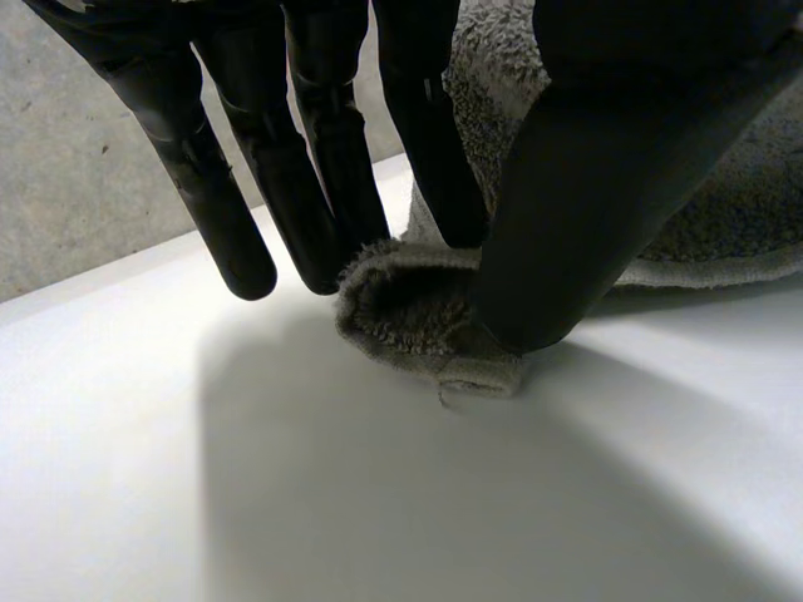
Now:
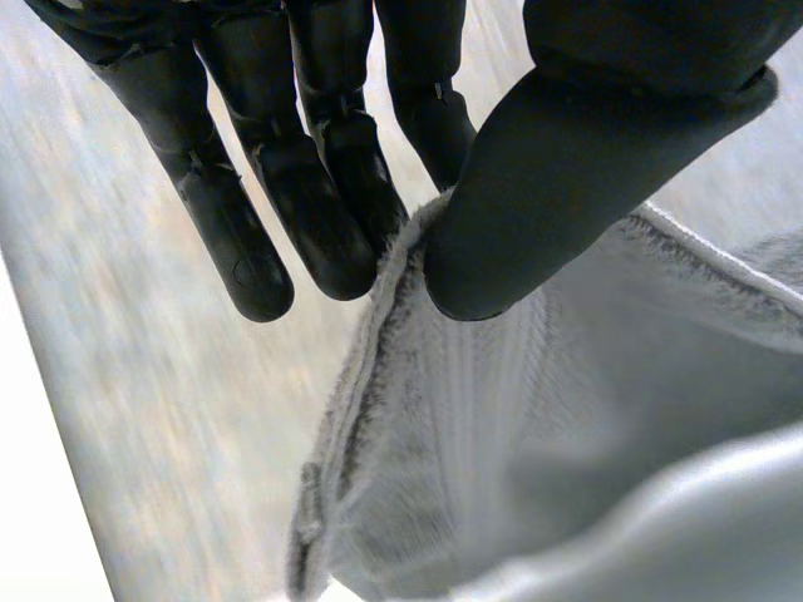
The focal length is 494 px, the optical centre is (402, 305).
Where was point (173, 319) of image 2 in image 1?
out of view
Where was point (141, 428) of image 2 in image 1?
out of view
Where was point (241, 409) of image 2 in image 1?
out of view
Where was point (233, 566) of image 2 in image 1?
out of view
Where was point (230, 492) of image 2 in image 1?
out of view
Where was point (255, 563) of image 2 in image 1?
out of view
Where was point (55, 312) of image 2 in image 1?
out of view
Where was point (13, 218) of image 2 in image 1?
out of view
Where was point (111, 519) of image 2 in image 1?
out of view
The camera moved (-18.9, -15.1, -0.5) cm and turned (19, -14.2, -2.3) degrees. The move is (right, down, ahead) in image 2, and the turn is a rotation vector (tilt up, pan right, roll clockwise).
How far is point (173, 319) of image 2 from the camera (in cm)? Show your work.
In image 1: out of view, so can't triangulate
Estimated depth ≈ 51.6 cm
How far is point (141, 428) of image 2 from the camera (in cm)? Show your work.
In image 1: out of view, so can't triangulate
Estimated depth ≈ 51.0 cm
